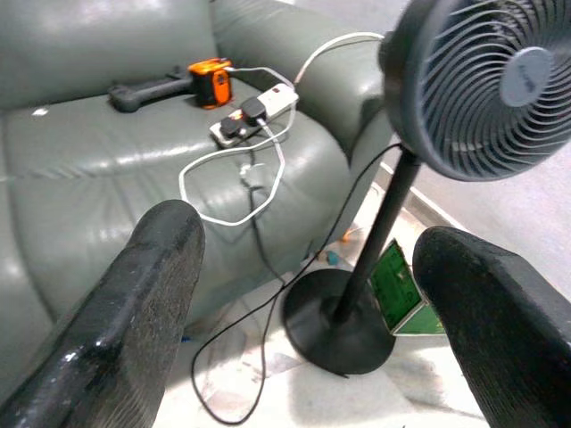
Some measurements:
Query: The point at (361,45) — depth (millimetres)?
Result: 769 mm
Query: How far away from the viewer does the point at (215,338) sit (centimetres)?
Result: 86.1 cm
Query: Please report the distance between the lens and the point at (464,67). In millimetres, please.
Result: 369 mm
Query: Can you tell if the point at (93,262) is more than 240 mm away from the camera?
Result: yes
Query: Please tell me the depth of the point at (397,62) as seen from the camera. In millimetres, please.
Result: 389 mm
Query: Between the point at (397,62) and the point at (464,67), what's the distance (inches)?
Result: 2.6 in
